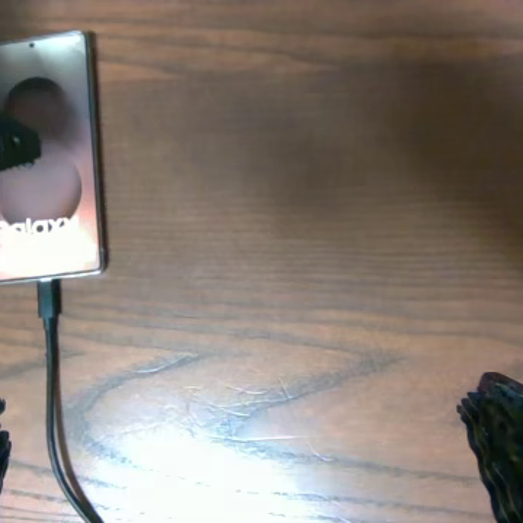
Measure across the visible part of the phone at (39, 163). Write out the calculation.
Actual size ≈ 16.6 cm
Edges: (32, 39), (46, 277)
Apparent size = sqrt((46 - 32)^2 + (277 - 39)^2) = 238 px
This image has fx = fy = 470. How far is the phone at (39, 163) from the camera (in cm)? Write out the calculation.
Distance from the camera = focal length * actual size / apparent size = 470 * 16.6 / 238 = 32.8 cm
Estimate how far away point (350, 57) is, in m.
0.301
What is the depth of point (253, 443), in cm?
27.6
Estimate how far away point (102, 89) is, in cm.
31.9
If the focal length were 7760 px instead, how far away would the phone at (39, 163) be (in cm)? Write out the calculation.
Distance from the camera = focal length * actual size / apparent size = 7760 * 16.6 / 238 = 541.2 cm
